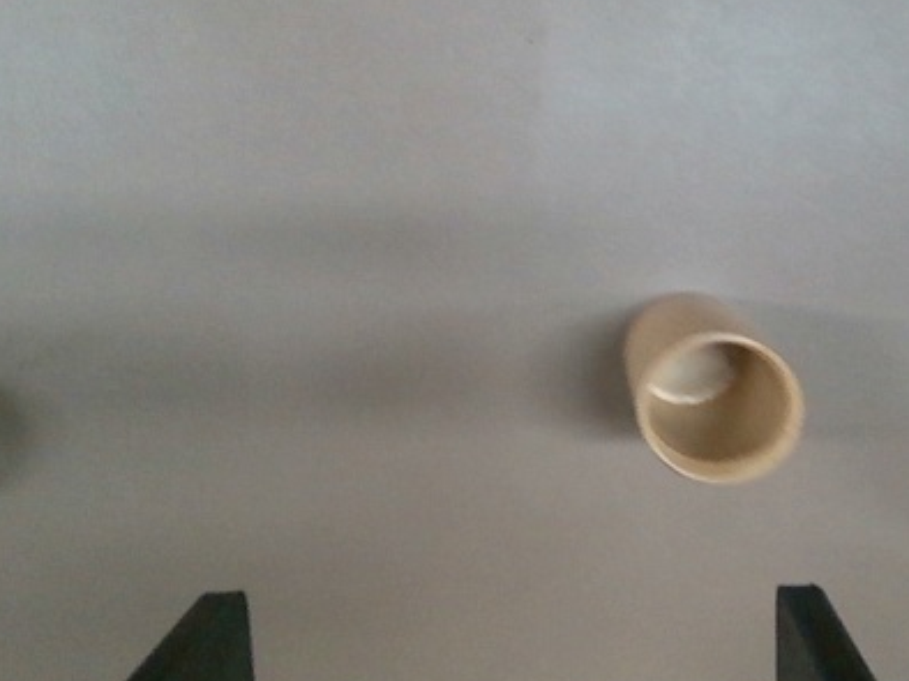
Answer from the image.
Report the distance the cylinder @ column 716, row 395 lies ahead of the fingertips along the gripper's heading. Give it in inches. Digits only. 14.6
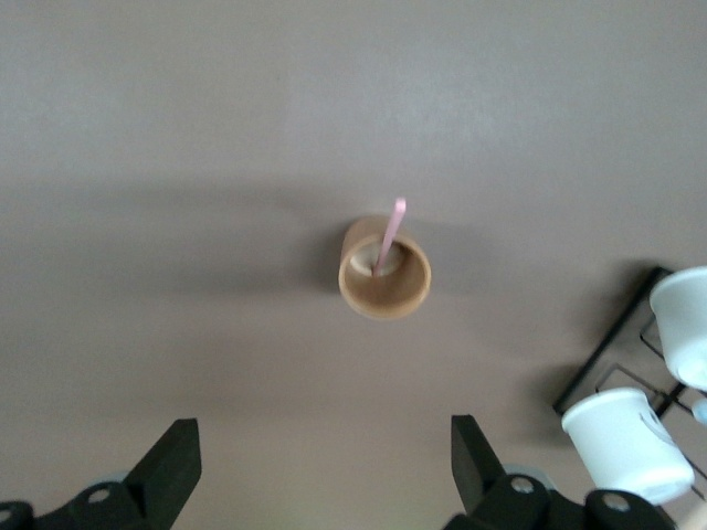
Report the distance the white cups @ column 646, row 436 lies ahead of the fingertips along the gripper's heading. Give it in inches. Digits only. 9.0
